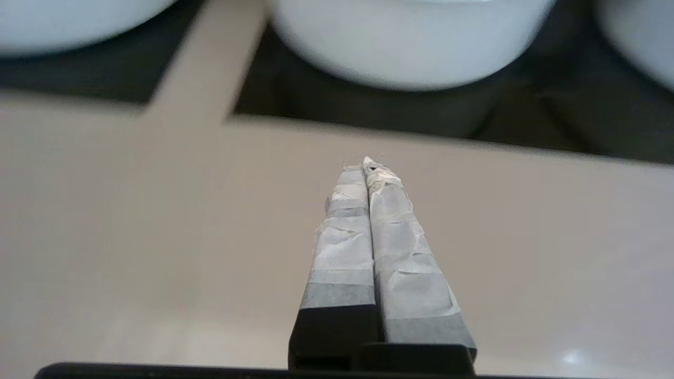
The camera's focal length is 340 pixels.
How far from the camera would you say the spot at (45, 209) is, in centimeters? I'd estimate 27.5 cm.
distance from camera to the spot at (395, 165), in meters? I'd say 0.302 m.
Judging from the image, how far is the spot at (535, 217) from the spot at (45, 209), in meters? About 0.405 m.
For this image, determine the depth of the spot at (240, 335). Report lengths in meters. Its depth is about 0.229 m.
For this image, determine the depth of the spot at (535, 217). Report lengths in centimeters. It's roughly 27.9 cm from the lens.
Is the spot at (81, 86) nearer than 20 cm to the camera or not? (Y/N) N
